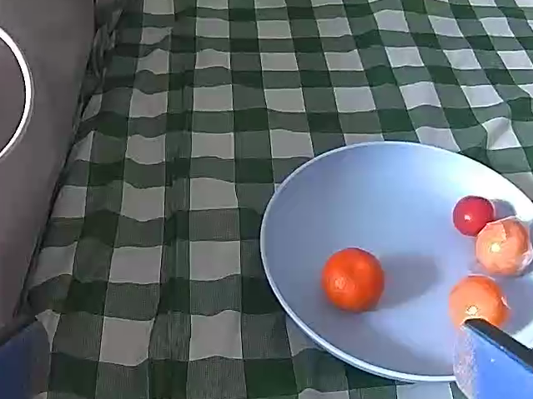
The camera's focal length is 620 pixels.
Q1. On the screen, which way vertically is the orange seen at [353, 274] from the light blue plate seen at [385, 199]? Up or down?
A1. Down

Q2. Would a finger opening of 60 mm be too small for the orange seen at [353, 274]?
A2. No

